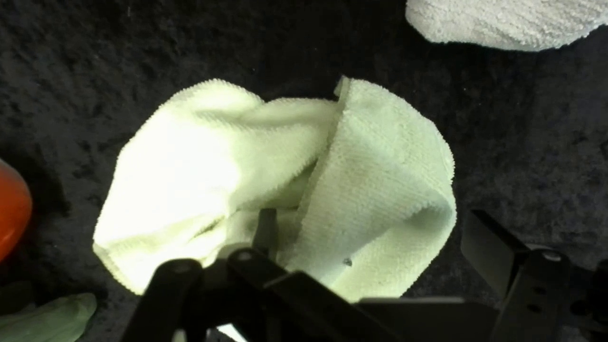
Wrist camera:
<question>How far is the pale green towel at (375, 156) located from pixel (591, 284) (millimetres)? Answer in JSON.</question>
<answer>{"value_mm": 81}</answer>
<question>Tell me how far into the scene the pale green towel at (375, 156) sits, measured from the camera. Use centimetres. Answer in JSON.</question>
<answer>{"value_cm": 14.2}</answer>
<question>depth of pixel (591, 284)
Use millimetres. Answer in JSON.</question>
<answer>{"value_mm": 109}</answer>
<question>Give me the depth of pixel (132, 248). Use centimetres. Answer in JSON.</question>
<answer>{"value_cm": 19.6}</answer>
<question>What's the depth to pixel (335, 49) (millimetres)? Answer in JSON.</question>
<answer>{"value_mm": 196}</answer>
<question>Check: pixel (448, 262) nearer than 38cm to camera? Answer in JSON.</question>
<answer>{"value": true}</answer>
